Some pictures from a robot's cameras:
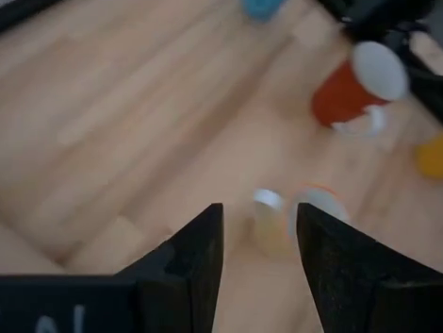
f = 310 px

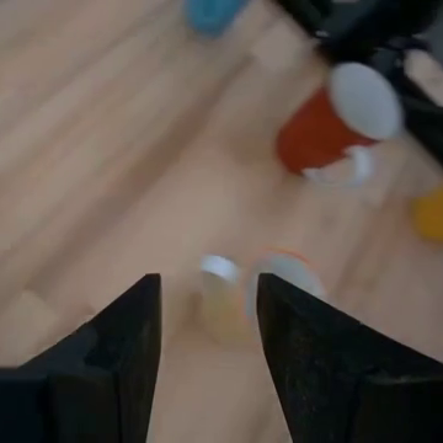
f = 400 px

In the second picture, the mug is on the right.
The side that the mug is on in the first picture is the right.
